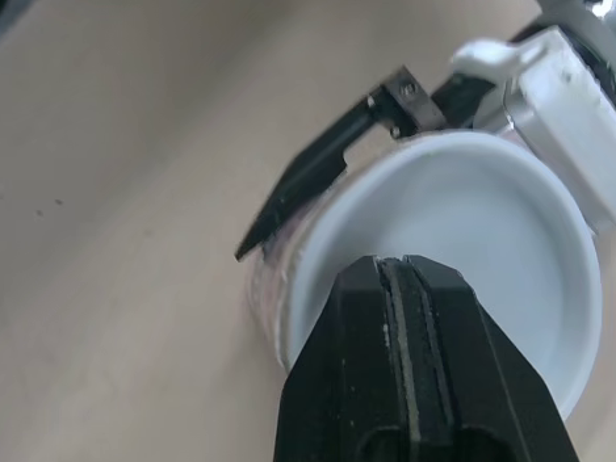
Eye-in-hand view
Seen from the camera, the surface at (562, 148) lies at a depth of 11.5 cm.
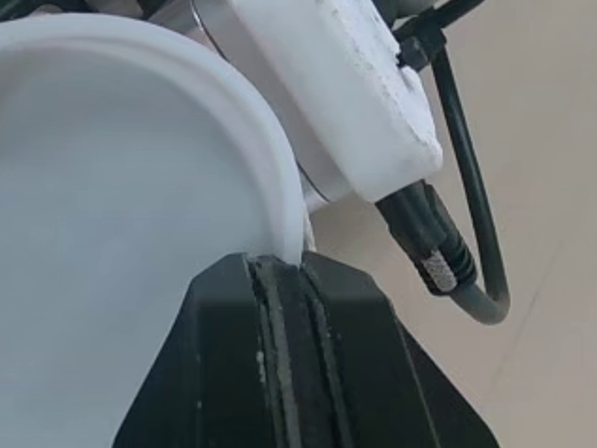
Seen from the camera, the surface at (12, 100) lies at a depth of 9.8 cm.
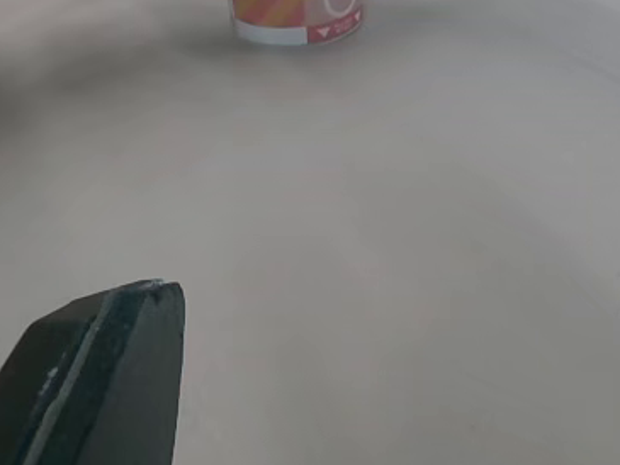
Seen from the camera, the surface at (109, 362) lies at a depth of 7.0 cm.
